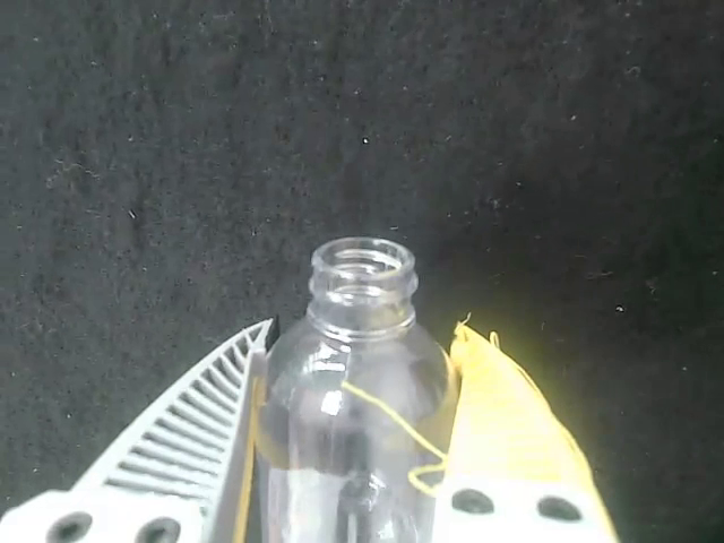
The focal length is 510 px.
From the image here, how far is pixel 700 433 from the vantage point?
0.15 metres

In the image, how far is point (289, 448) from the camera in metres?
0.11

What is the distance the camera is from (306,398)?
0.11 meters

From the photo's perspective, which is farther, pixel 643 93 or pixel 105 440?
pixel 105 440

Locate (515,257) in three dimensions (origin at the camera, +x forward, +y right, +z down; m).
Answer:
(0.154, 0.050, -0.002)

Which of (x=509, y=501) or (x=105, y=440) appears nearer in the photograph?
(x=509, y=501)

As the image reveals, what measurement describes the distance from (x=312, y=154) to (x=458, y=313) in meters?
0.07

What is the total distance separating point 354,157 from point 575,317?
0.269 feet

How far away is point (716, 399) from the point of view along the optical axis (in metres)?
0.15

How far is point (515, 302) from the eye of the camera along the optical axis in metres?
0.16

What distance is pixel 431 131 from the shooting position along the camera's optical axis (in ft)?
0.50

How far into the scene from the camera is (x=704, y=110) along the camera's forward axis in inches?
5.39

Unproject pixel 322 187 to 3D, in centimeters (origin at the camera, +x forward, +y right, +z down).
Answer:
(16.4, -0.8, -2.5)

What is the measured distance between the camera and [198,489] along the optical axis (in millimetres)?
81

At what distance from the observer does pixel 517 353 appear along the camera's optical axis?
159 millimetres

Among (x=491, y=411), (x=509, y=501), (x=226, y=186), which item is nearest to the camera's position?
(x=509, y=501)

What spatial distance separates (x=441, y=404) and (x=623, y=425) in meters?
0.08

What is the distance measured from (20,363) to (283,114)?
14.4 centimetres

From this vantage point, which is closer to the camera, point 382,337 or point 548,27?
point 382,337

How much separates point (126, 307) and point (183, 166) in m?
0.06

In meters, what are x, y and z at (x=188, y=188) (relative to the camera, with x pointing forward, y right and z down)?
(0.174, -0.054, -0.026)

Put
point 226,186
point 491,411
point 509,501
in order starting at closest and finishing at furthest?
1. point 509,501
2. point 491,411
3. point 226,186

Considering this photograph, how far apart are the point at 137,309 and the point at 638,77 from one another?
17.5cm
